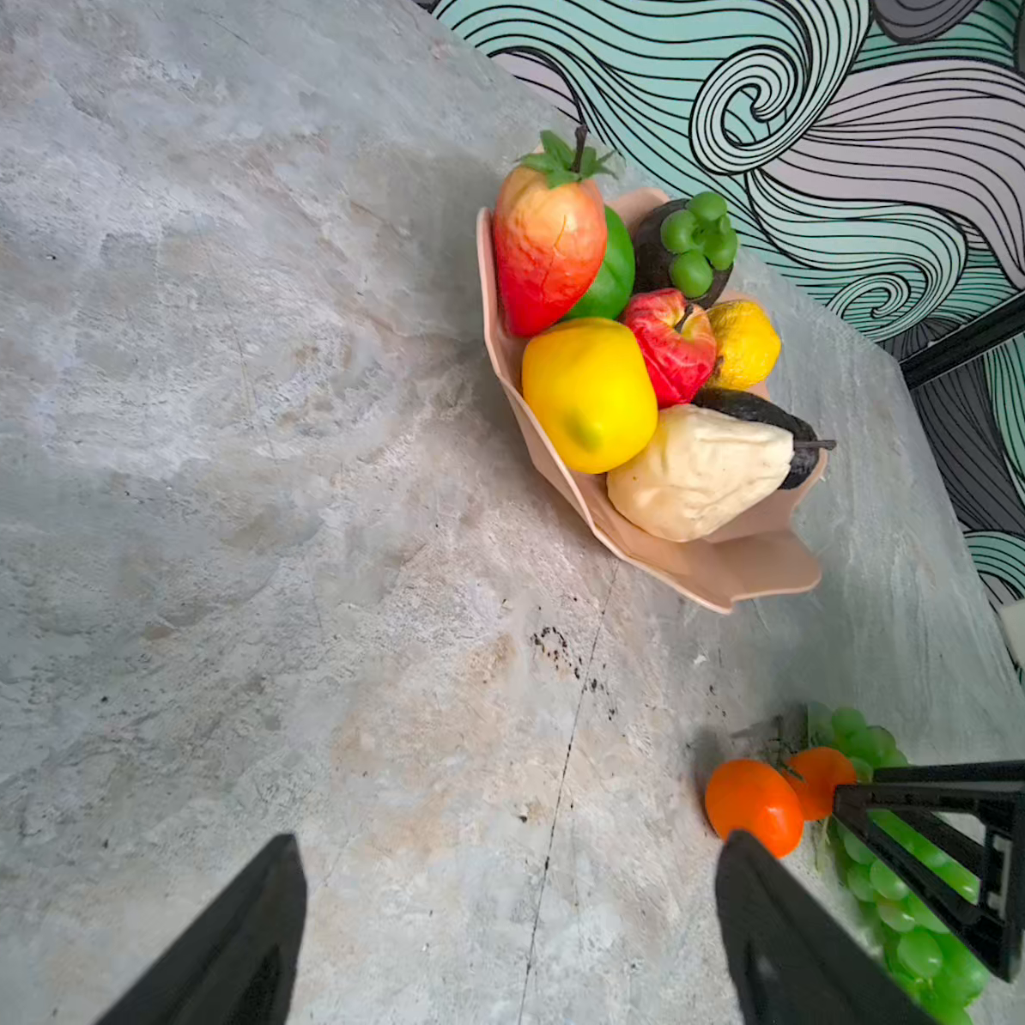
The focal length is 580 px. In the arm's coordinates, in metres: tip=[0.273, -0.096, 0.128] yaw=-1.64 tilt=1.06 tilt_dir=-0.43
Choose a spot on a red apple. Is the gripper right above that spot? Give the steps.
Red apple: at (669, 325)
Going straight down, the gripper lands at: (295, 858)
Offset right in the image ≈ 0.139 m
Offset up in the image ≈ 0.233 m
Image right, in the arm's axes = (cos(yaw), sin(yaw)) = (cos(-1.64), sin(-1.64)) = (-0.069, -0.998)
Image up, in the arm's axes = (-sin(yaw), cos(yaw)) = (0.998, -0.069)
Move = offset right * image right + offset up * image up = 0.139 * (-0.069, -0.998) + 0.233 * (0.998, -0.069) = (0.223, -0.155) m
New position = tip + move = (0.273, -0.096) + (0.223, -0.155) = (0.496, -0.251) m
Distance to move = sqrt(0.223^2 + (-0.155)^2) = 0.272 m
Lined up (within 0.02 m)? 0.272 >= 0.02, so no
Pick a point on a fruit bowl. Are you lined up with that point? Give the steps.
Fruit bowl: at (749, 561)
Going straight down, the gripper lands at: (295, 858)
Offset right in the image ≈ 0.209 m
Offset up in the image ≈ 0.131 m
Image right, in the arm's axes = (cos(yaw), sin(yaw)) = (cos(-1.64), sin(-1.64)) = (-0.069, -0.998)
Image up, in the arm's axes = (-sin(yaw), cos(yaw)) = (0.998, -0.069)
Move = offset right * image right + offset up * image up = 0.209 * (-0.069, -0.998) + 0.131 * (0.998, -0.069) = (0.116, -0.218) m
New position = tip + move = (0.273, -0.096) + (0.116, -0.218) = (0.389, -0.314) m
Distance to move = sqrt(0.116^2 + (-0.218)^2) = 0.247 m
Lined up (within 0.02 m)? 0.247 >= 0.02, so no
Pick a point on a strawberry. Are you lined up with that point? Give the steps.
Strawberry: at (548, 207)
Going straight down, the gripper lands at: (295, 858)
Offset right in the image ≈ 0.037 m
Offset up in the image ≈ 0.215 m
Image right, in the arm's axes = (cos(yaw), sin(yaw)) = (cos(-1.64), sin(-1.64)) = (-0.069, -0.998)
Image up, in the arm's axes = (-sin(yaw), cos(yaw)) = (0.998, -0.069)
Move = offset right * image right + offset up * image up = 0.037 * (-0.069, -0.998) + 0.215 * (0.998, -0.069) = (0.212, -0.052) m
New position = tip + move = (0.273, -0.096) + (0.212, -0.052) = (0.485, -0.148) m
Distance to move = sqrt(0.212^2 + (-0.052)^2) = 0.218 m
Lined up (within 0.02 m)? 0.218 >= 0.02, so no
